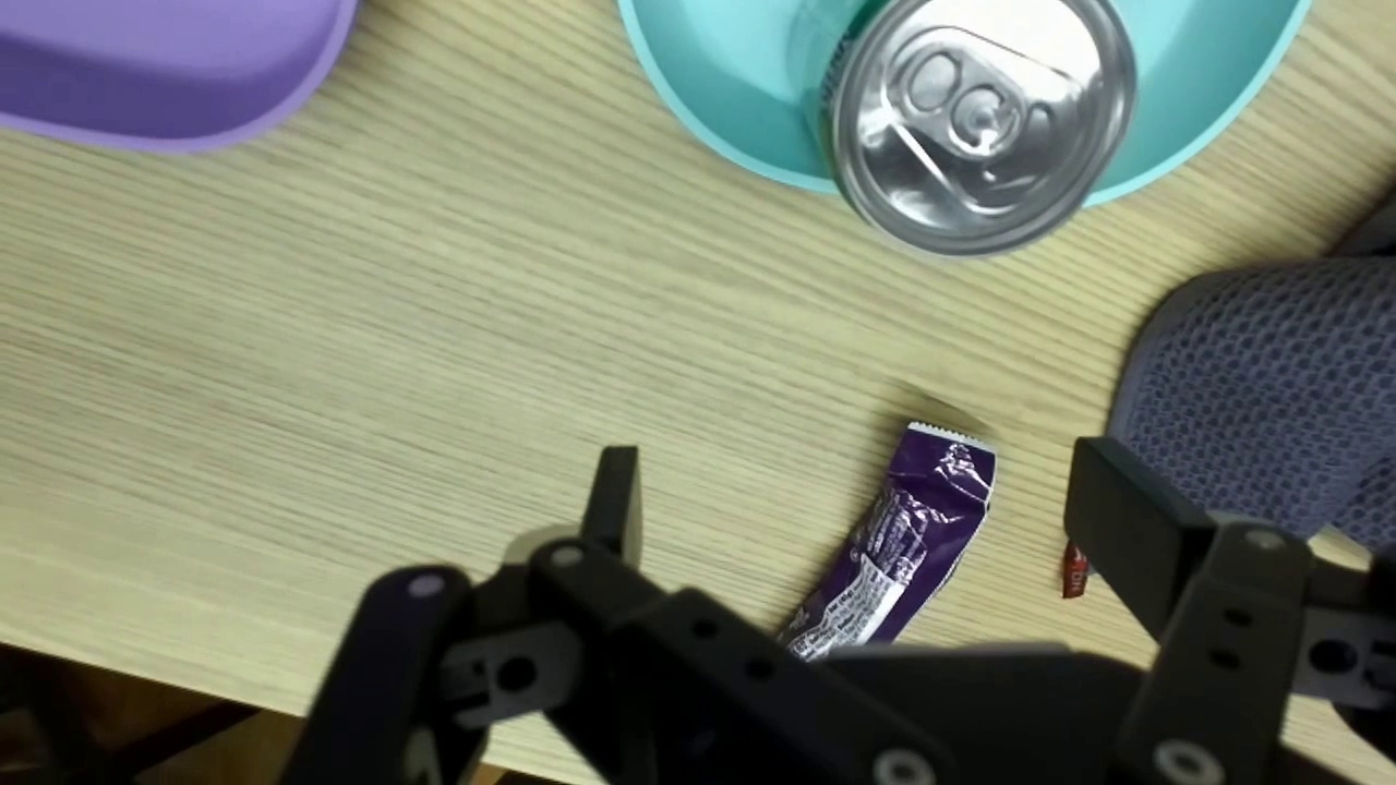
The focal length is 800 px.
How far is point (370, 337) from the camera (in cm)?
27.9
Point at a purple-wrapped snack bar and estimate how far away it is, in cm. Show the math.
Position in the image: (905, 545)
Endpoints: (856, 527), (946, 583)
Size in the image = sqrt((946 - 856)^2 + (583 - 527)^2) = 106 px
Real size ≈ 3.9 cm
Distance = focal length * real size / size in the image = 800 * 3.9 / 106 = 29.4 cm
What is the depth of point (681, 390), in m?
0.29
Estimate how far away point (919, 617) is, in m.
0.34
